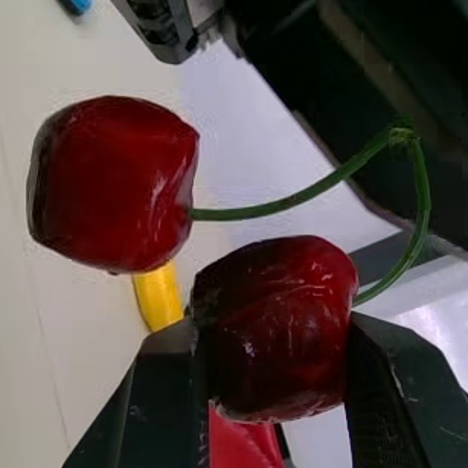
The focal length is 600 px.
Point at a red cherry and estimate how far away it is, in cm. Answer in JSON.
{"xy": [115, 160], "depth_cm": 9.4}
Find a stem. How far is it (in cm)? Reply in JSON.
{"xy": [423, 188], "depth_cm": 10.0}
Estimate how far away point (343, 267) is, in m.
0.099
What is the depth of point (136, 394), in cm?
7.2
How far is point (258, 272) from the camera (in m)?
0.097
